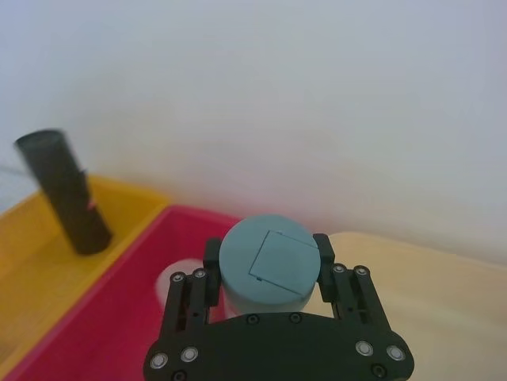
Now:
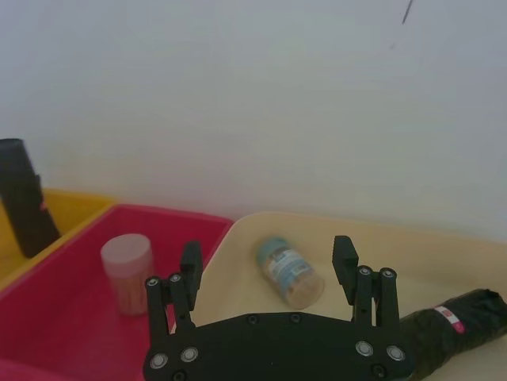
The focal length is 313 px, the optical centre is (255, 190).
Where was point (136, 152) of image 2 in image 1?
[191, 141]
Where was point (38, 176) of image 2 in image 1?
[83, 173]
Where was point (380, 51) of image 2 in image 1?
out of view
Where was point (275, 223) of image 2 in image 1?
[361, 243]
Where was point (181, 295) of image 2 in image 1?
on the gripper
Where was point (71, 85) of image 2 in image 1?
[114, 59]
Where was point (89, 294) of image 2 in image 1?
[144, 313]
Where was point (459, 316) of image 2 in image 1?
out of view
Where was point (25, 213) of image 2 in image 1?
[73, 215]
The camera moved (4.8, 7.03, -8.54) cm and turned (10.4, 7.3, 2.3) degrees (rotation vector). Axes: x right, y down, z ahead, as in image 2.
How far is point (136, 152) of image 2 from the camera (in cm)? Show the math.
Match in image 1: (191, 141)
Lens distortion: small
Without the rotation = (191, 141) rotated by (-10.4, -7.3, -2.3) degrees = (148, 201)
Disparity in y = 201 − 152 = 49 px
Pixels from centre = 201 − 190 = 11 px
Depth = (focal length × move down − pixels from centre × move ahead) ÷ disparity = (313 × 7.03 − 11 × (-8.54)) ÷ 49 = (2200.39 − (-93.94)) ÷ 49 = 2294.33 ÷ 49 = 46.8 cm
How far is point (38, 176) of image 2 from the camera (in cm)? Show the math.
Match in image 1: (83, 173)
Lens distortion: small
Without the rotation = (83, 173) rotated by (-10.4, -7.3, -2.3) degrees = (25, 240)
Disparity in y = 240 − 176 = 64 px
Pixels from centre = 240 − 190 = 50 px
Depth = (focal length × move down − pixels from centre × move ahead) ÷ disparity = (313 × 7.03 − 50 × (-8.54)) ÷ 64 = (2200.39 − (-427)) ÷ 64 = 2627.39 ÷ 64 = 41.1 cm
